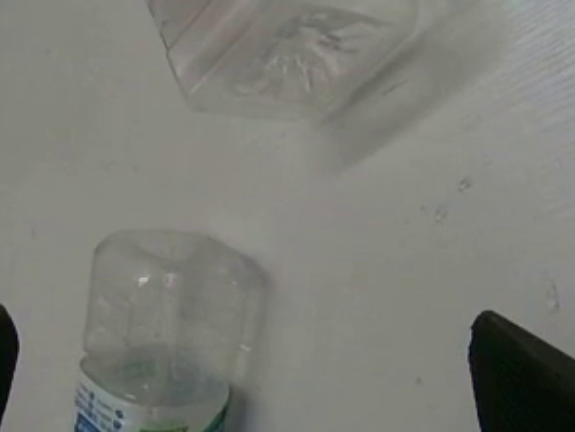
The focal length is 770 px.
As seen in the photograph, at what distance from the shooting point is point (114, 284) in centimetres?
35.6

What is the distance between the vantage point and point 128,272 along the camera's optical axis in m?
0.35

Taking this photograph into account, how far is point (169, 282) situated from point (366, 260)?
0.296 ft

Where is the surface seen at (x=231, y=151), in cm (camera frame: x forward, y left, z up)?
(37.9, 2.8, 3.2)

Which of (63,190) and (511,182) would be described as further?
(63,190)

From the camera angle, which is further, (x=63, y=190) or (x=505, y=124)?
(x=63, y=190)

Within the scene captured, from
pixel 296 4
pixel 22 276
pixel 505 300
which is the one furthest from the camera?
pixel 22 276

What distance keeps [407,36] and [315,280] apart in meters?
0.11

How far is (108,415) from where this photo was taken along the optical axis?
1.150ft

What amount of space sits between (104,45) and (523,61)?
26.5cm

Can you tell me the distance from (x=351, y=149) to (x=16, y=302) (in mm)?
316

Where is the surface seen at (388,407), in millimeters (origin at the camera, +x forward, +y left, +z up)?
(320, -42, -80)

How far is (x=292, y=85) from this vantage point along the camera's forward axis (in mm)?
306

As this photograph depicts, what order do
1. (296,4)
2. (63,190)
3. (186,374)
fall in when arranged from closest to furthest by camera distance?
(296,4) → (186,374) → (63,190)

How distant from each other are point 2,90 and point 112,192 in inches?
6.00

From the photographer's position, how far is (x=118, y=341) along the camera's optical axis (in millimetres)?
352

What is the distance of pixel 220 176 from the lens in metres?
0.39

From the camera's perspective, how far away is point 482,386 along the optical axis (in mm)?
143

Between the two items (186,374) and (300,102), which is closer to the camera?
(300,102)

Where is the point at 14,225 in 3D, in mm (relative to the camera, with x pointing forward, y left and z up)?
(536, 193, -7)

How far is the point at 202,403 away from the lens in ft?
1.18

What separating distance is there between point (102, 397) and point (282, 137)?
0.15 m

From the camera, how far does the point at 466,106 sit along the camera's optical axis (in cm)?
29.1
